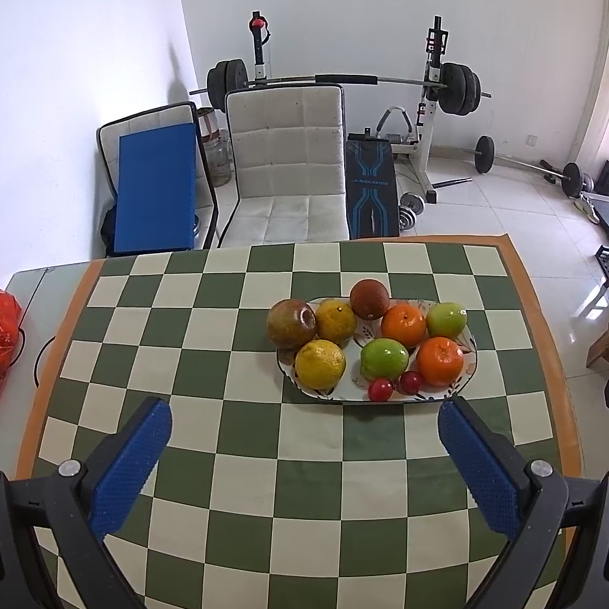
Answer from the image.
Which of the padded chair at (287, 166) or the brown pomegranate at (291, 324) survives longer if the picture is cropped downward from its top? the brown pomegranate
Is a rightward sweep from the image centre the one that risks meeting the oval patterned plate at (470, 362)? yes
Which side of centre, left or right, is the only one the part of the oval patterned plate at (470, 362) is present in? right
